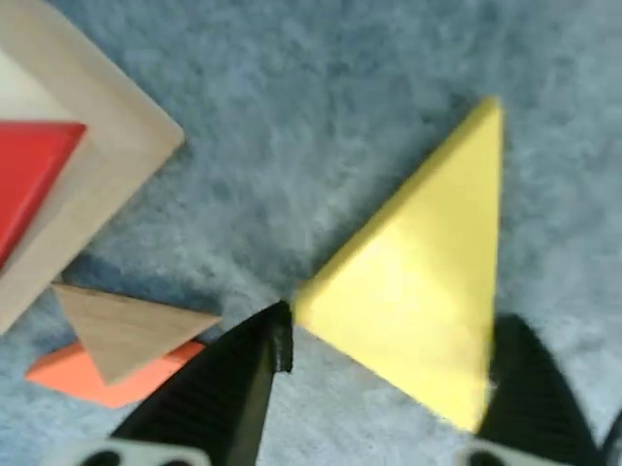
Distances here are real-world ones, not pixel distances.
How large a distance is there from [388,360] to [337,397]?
0.034m

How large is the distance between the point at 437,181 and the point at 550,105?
2.2 cm

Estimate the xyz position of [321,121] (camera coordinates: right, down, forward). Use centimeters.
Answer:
(0.0, -2.2, 8.5)

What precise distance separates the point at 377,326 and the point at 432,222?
3.1 centimetres

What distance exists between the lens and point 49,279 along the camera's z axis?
11.8cm

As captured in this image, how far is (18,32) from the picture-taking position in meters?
0.079

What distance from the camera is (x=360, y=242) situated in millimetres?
94

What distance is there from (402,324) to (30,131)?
3.59 inches

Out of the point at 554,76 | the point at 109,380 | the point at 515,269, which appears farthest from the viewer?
the point at 109,380

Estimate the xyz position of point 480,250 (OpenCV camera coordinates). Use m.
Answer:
(0.032, 0.004, 0.089)

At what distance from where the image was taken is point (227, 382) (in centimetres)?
9.0

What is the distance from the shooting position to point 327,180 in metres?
0.092

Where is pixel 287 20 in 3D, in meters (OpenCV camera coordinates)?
(-0.006, -0.037, 0.076)

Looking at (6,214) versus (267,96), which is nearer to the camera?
(267,96)

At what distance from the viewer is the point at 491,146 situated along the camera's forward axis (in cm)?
7.7

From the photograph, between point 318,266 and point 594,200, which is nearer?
point 594,200

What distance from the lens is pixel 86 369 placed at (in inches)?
5.43

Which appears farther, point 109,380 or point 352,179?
point 109,380

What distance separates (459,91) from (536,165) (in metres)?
0.020

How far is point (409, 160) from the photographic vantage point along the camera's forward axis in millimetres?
86

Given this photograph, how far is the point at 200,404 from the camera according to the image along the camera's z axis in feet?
0.278

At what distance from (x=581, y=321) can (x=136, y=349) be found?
0.110m

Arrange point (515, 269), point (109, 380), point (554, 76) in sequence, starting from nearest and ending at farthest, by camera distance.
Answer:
point (554, 76) → point (515, 269) → point (109, 380)
